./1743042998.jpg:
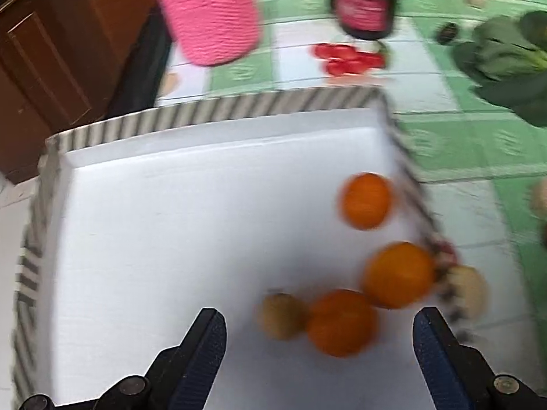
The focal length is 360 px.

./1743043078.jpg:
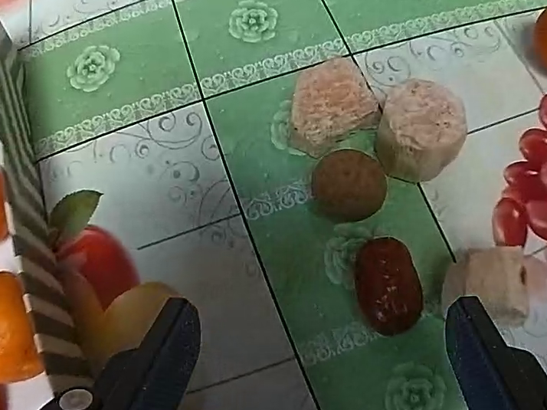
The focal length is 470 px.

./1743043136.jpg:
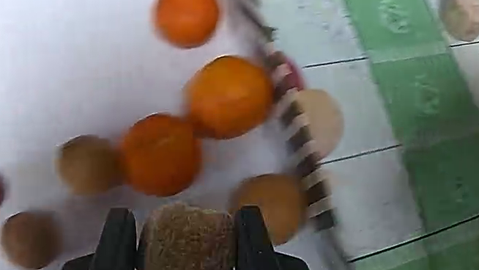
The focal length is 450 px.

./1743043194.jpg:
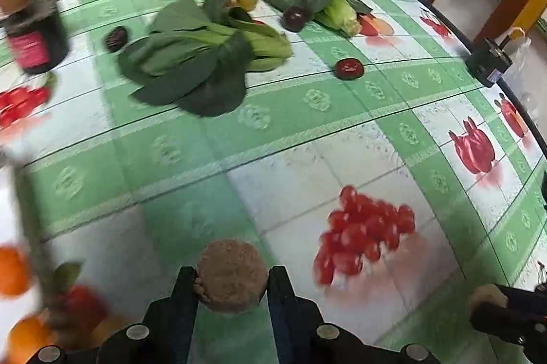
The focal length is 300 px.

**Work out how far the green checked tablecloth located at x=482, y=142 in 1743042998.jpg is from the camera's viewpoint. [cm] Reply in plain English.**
Roughly 23.5 cm.

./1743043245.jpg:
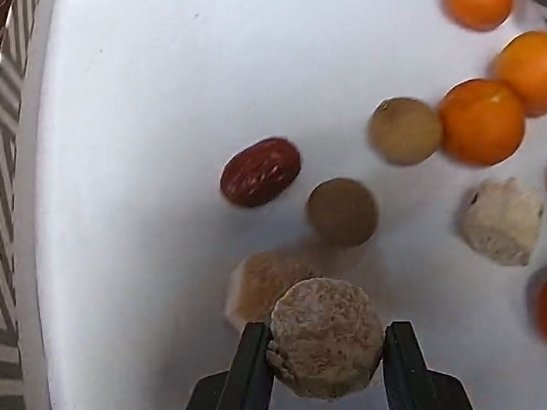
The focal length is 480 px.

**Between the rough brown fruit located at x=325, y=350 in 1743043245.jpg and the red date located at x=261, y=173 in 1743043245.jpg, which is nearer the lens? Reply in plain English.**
That's the rough brown fruit.

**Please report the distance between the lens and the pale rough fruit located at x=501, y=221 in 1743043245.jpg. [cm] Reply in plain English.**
14.4 cm.

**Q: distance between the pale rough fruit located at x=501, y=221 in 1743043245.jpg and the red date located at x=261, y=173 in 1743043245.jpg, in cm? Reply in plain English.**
Roughly 7.8 cm in a straight line.

